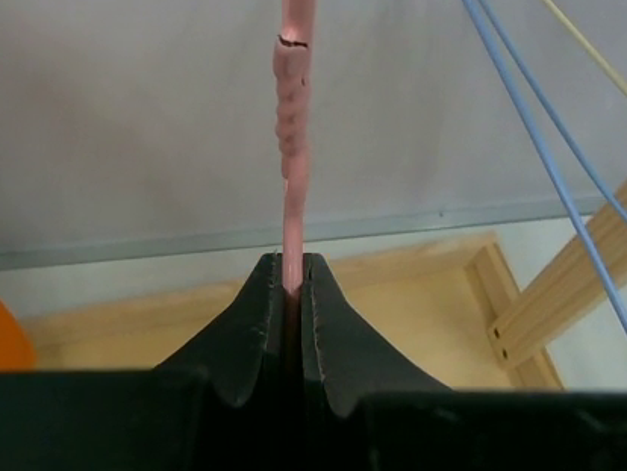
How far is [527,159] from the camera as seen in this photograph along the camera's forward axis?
0.687 metres

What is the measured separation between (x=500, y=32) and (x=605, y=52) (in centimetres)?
12.9

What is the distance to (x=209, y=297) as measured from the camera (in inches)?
24.42

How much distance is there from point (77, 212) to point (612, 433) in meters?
0.679

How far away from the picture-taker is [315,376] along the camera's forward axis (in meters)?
0.079

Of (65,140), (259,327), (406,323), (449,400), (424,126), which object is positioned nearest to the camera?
(449,400)

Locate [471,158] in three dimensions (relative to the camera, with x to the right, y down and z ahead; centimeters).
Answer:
(17.8, -8.7, 66.9)

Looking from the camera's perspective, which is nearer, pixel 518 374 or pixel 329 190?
pixel 518 374

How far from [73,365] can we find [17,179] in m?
0.203

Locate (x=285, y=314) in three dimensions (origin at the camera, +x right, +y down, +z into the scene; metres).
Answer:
(-0.005, 0.014, 0.108)

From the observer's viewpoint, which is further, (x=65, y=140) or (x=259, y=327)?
(x=65, y=140)

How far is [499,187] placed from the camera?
2.386 ft

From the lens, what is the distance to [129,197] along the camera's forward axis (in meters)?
0.639

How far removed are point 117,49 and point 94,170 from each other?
16.7 centimetres

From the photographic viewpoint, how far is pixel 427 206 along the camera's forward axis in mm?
743

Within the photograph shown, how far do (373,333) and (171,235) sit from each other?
644mm

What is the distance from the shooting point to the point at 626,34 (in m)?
0.533

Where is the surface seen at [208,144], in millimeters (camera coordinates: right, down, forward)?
(-105, -91, 582)

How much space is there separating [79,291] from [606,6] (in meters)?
0.609

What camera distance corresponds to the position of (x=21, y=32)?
0.435m

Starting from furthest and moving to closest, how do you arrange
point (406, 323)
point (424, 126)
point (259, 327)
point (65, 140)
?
1. point (406, 323)
2. point (424, 126)
3. point (65, 140)
4. point (259, 327)

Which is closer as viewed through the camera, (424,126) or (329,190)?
(424,126)

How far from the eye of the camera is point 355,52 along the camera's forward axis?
506 mm
